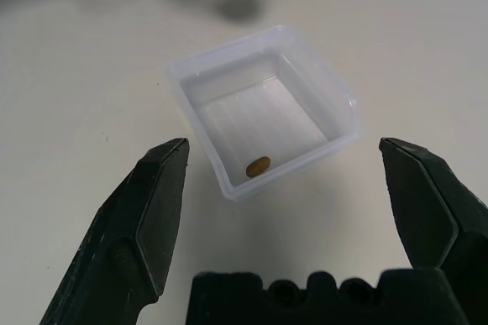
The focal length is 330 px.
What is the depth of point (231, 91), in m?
0.286
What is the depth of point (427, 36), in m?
0.337
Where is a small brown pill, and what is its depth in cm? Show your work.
Location: (259, 165)
Edges: (246, 174), (270, 159)
Span in the image = sqrt((270 - 246)^2 + (174 - 159)^2) = 28 px
Physical span: about 2.0 cm
Distance = focal length * physical span / span in the image = 330 * 2.0 / 28 = 23.6 cm
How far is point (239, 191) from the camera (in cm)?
22.3
